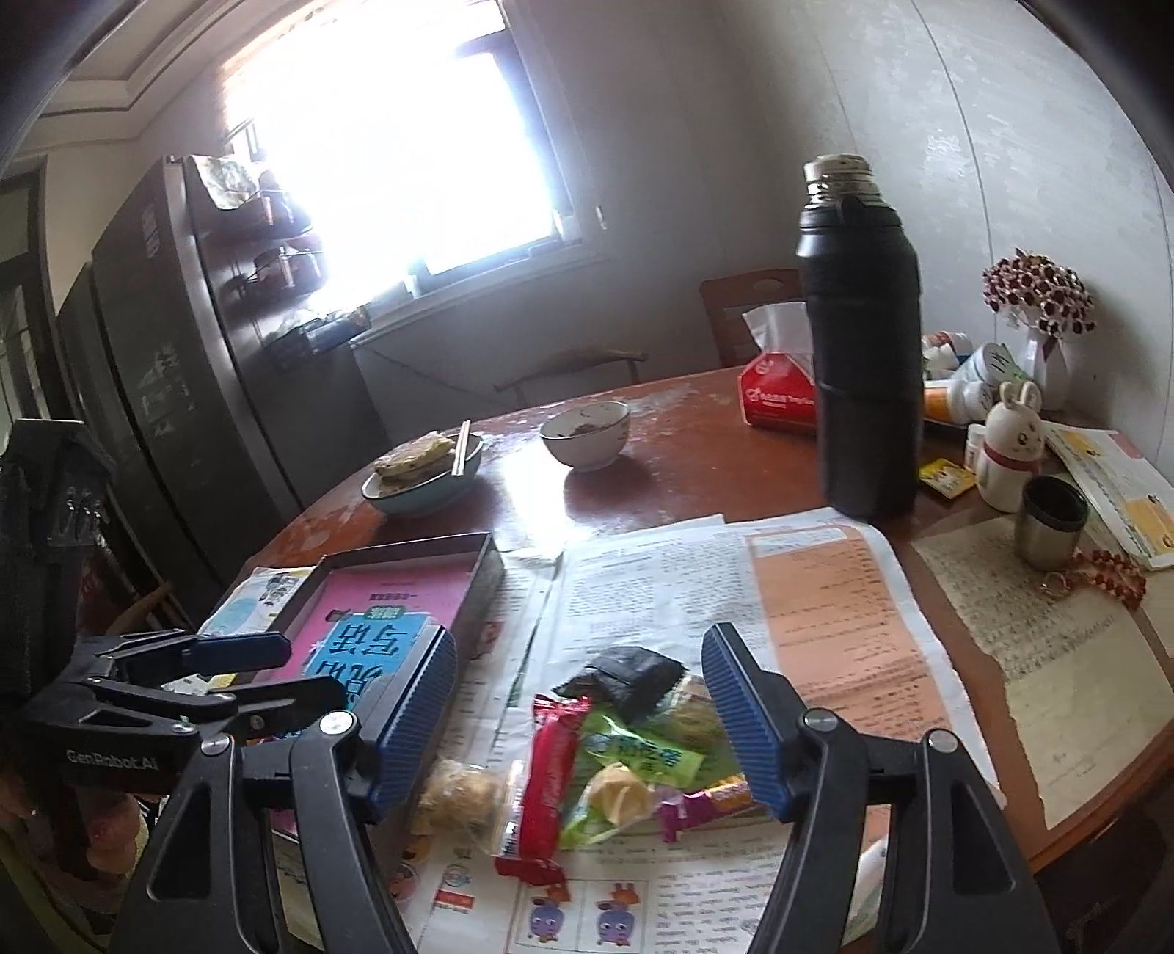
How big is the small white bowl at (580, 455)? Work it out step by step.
Real span ≈ 10.0 cm
Edge pixels: (547, 449), (629, 427)
Apparent span = sqrt((629 - 547)^2 + (449 - 427)^2) = 85 px
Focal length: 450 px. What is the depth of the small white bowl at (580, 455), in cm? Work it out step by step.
Distance from the camera = focal length * real span / apparent span = 450 * 10.0 / 85 = 52.9 cm
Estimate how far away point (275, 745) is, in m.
0.067
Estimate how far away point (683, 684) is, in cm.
23.5
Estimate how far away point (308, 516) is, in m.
0.718
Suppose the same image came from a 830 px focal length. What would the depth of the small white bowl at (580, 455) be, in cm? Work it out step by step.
Distance from the camera = focal length * real span / apparent span = 830 * 10.0 / 85 = 97.6 cm
